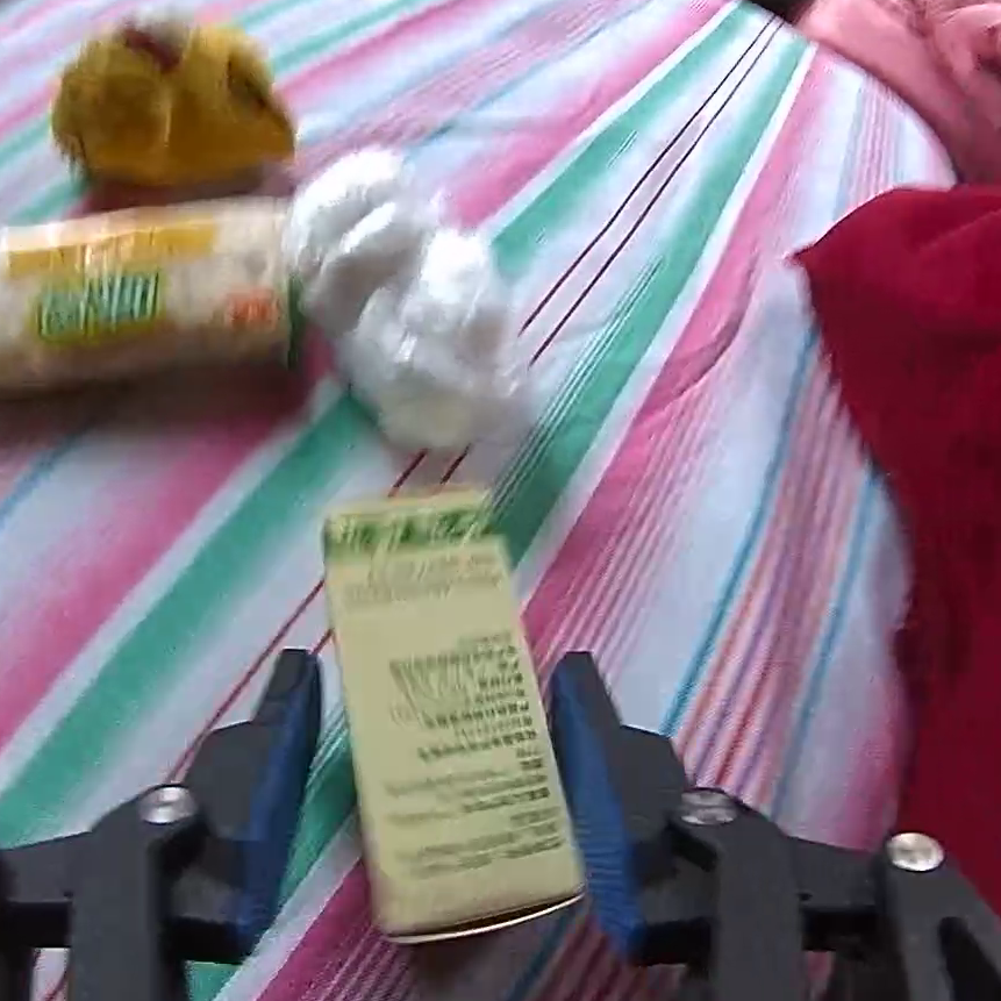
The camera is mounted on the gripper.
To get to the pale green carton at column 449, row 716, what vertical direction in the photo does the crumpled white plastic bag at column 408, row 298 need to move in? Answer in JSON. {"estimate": "down"}
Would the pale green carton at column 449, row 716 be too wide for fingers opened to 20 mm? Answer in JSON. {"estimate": true}
